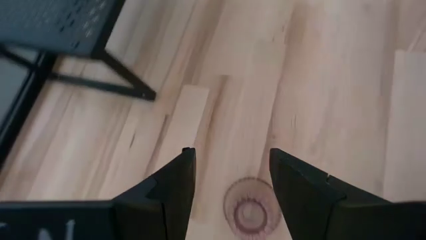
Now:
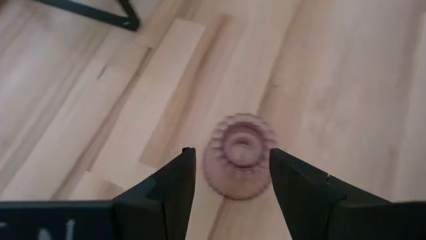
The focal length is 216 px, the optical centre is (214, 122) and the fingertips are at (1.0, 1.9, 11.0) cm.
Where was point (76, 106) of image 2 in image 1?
[117, 172]
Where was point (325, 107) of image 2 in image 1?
[317, 150]
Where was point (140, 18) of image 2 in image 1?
[154, 90]
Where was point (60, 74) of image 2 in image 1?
[100, 145]
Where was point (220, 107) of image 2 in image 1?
[231, 161]
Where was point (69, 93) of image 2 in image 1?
[110, 161]
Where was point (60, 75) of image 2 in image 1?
[101, 146]
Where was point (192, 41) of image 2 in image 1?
[199, 104]
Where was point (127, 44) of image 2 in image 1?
[148, 113]
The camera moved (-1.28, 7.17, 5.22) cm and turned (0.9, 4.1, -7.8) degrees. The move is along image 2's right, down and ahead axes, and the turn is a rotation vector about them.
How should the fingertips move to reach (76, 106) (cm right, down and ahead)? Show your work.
In image 1: (117, 172)
Lens distortion: small
Corrected for the turn = (117, 172) rotated by (-0.9, -4.1, 7.8) degrees = (91, 162)
Parallax in y = 162 - 106 = 56 px
Pixels from centre = 162 - 122 = 40 px
Depth = (focal length * move down - pixels from centre * move ahead) / parallax = (216 * 7.17 - 40 * 5.22) / 56 = (1548.72 - 208.8) / 56 = 1339.92 / 56 = 23.9 cm
Right of the camera ~ -15.5 cm
Down from the camera ~ -1.8 cm
Offset = (right, down, depth) - fingertips = (-15.5, -1.8, 23.9) - (1.0, 1.9, 11.0) = (-16.5, -3.7, 12.9) cm
Between the fingers? no
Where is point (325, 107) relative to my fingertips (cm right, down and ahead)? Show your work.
In image 1: (317, 150)
Lens distortion: small
Corrected for the turn = (317, 150) rotated by (-0.9, -4.1, 7.8) degrees = (294, 165)
Parallax in y = 165 - 107 = 58 px
Pixels from centre = 165 - 122 = 43 px
Depth = (focal length * move down - pixels from centre * move ahead) / parallax = (216 * 7.17 - 43 * 5.22) / 58 = (1548.72 - 224.46) / 58 = 1324.26 / 58 = 22.8 cm
Right of the camera = (x - centre x) * depth / focal length = (325 - 214) * 22.8 / 216 = 11.7 cm
Down from the camera = (y - centre y) * depth / focal length = (107 - 122) * 22.8 / 216 = -1.6 cm
Offset = (right, down, depth) - fingertips = (11.7, -1.6, 22.8) - (1.0, 1.9, 11.0) = (10.7, -3.5, 11.8) cm
Between the fingers? no
